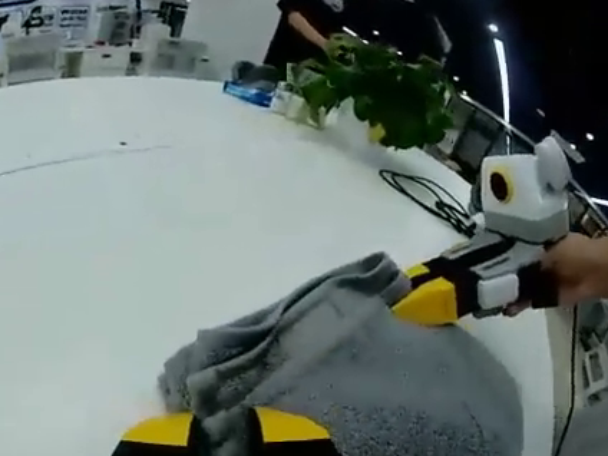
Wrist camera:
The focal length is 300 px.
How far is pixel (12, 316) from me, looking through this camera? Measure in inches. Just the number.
4
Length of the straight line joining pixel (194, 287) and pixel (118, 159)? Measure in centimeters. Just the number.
20
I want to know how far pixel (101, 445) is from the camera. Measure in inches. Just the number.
3
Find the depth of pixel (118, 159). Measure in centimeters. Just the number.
27
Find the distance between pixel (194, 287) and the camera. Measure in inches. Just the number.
7
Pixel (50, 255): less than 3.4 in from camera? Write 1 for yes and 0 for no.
0
